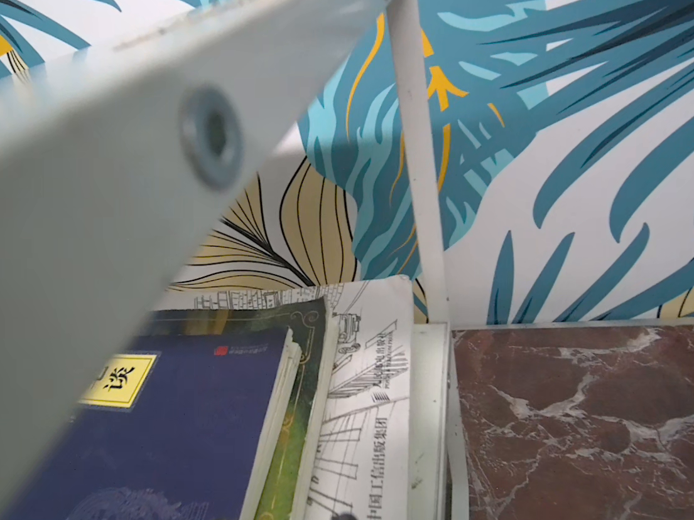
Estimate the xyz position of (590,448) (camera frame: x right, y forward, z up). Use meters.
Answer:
(0.193, 0.368, -0.143)

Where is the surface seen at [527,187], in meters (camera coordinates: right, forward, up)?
(0.165, 0.434, 0.062)

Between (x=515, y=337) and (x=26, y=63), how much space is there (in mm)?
585

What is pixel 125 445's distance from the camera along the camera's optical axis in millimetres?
177

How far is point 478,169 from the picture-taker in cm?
43.0

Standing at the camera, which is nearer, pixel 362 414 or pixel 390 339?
pixel 362 414

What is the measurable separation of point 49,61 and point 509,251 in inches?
20.22

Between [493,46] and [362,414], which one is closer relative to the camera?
[362,414]

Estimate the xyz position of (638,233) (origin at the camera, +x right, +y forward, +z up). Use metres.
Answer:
(0.269, 0.447, 0.021)

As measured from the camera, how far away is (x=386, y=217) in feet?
1.527

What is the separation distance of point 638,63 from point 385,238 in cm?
24.0

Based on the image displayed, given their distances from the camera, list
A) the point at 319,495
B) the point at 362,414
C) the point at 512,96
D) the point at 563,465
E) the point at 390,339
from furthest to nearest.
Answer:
1. the point at 512,96
2. the point at 563,465
3. the point at 390,339
4. the point at 362,414
5. the point at 319,495

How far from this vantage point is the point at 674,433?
0.369 meters

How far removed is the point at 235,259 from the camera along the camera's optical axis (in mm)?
515

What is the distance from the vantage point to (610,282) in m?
0.476

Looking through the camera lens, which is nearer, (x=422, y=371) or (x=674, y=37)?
(x=422, y=371)

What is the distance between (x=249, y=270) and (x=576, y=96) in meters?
0.364

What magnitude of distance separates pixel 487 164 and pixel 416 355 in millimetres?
249

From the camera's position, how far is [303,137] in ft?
1.408

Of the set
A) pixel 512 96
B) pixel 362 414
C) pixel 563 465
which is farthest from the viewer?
pixel 512 96

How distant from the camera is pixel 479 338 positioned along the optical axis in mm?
479

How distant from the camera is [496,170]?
0.428 metres

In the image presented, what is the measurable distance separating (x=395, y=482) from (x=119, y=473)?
11.8cm
